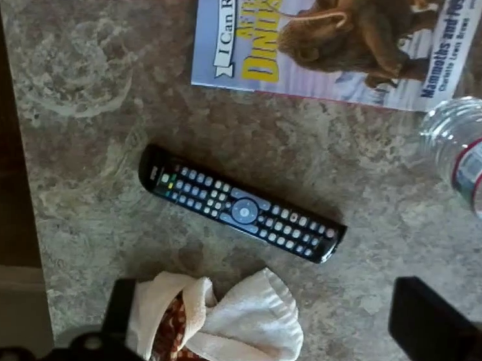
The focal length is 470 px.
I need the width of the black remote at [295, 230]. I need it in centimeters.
Close to 4.1 cm.

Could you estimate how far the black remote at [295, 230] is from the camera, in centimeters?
About 45.4 cm.

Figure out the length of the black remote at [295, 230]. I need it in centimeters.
About 20.5 cm.

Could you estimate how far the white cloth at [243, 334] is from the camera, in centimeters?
That's 52.7 cm.

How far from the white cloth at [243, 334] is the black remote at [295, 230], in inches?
roughly 5.6 in

